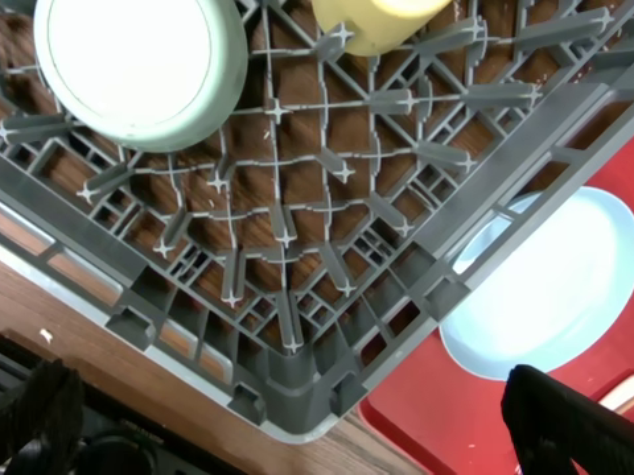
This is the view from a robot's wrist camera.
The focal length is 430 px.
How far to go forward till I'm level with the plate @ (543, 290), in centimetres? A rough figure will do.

26

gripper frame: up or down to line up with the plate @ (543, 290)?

down

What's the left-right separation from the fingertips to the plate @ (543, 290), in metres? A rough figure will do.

right by 0.23

